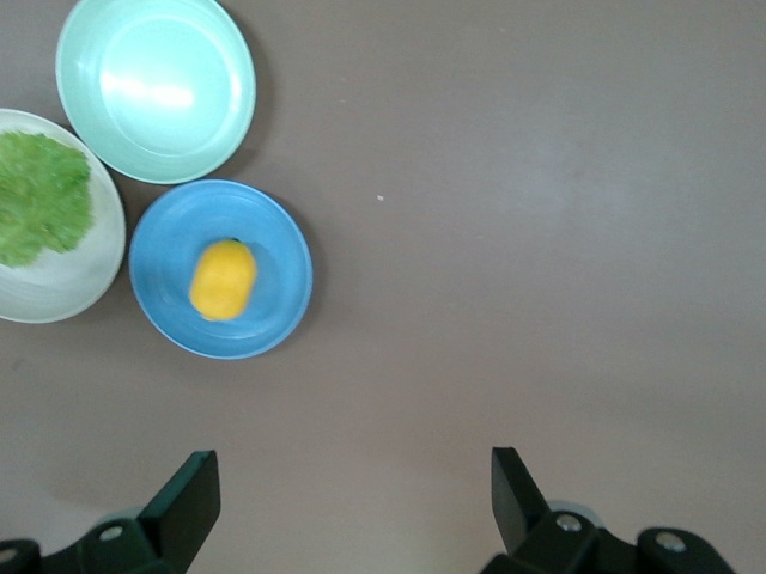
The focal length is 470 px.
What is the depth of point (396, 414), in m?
0.555
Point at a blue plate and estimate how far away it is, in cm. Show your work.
Position in the image: (198, 214)
Edges: (129, 269), (311, 269)
Apparent size = 311 − 129 = 182 px
True size ≈ 19.8 cm
Distance from the camera = focal length × true size ÷ apparent size = 470 × 19.8 ÷ 182 = 51.1 cm
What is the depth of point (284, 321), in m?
0.512
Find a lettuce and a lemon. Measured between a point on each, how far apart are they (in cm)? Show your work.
Lettuce: at (43, 173), depth ≈ 47.9 cm
Lemon: at (228, 268), depth ≈ 46.1 cm
Difference in the image plane ≈ 22.4 cm
Depth difference = 47.9 − 46.1 = 1.8 cm
Distance = √(difference in the image plane² + depth difference²) = √(22.4² + 1.8²) = 22.5 cm
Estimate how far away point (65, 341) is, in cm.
54.2
